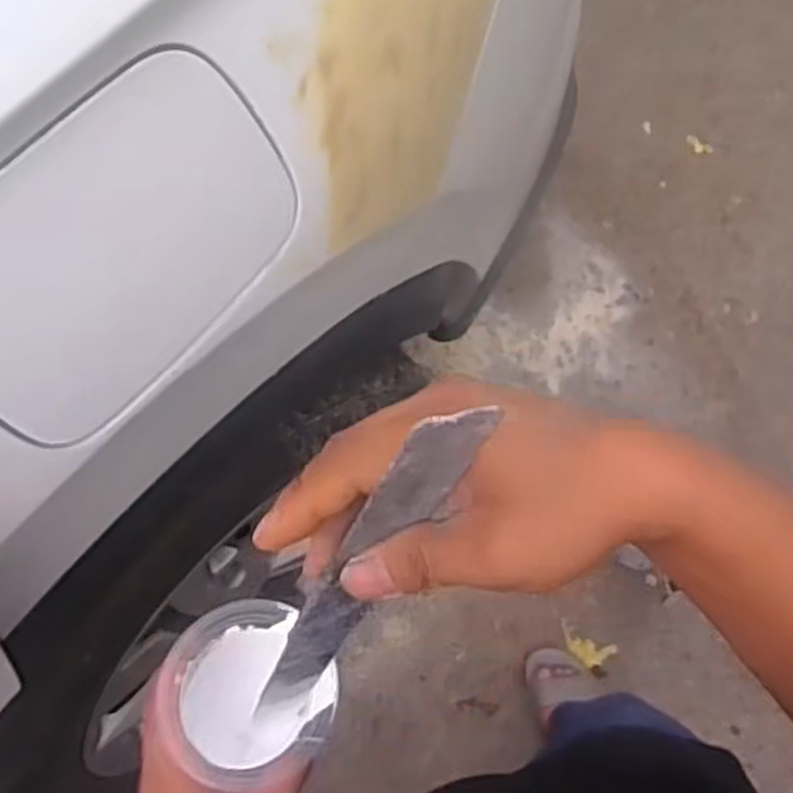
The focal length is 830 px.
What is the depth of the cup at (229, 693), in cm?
45.9
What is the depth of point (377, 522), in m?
0.343
